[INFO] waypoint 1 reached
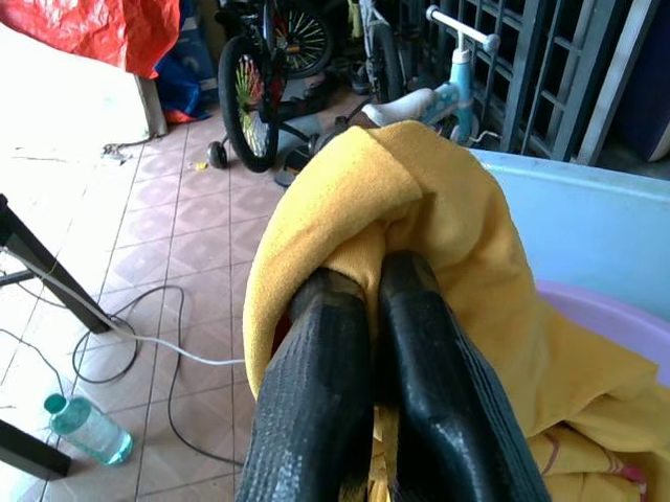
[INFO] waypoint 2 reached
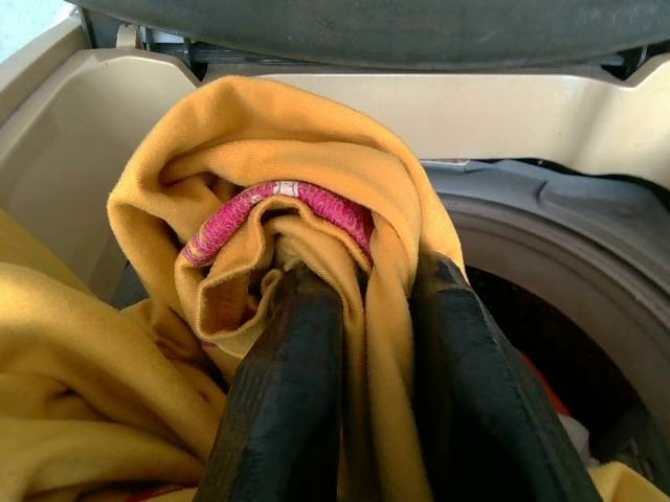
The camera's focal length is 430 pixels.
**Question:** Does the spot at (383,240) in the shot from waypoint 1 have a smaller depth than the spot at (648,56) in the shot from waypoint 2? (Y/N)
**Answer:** Y.

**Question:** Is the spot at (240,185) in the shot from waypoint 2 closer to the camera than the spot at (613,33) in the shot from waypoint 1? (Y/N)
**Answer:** Y.

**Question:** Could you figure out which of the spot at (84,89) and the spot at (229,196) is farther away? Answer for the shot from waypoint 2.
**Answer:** spot at (84,89)

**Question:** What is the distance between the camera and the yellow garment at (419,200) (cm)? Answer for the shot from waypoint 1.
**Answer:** 8.6

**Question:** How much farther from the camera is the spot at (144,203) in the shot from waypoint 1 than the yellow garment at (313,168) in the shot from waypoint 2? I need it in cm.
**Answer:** 135.9

